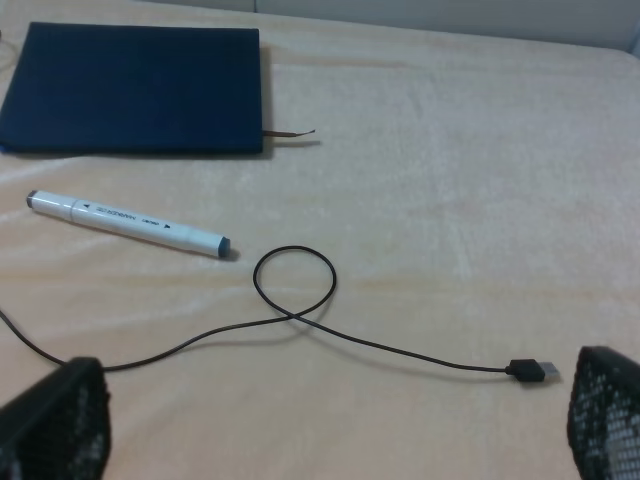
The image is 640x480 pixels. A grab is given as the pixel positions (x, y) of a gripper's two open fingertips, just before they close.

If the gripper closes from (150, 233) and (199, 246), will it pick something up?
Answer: No

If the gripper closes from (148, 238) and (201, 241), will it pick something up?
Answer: No

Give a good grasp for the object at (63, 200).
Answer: [[115, 247], [138, 210]]

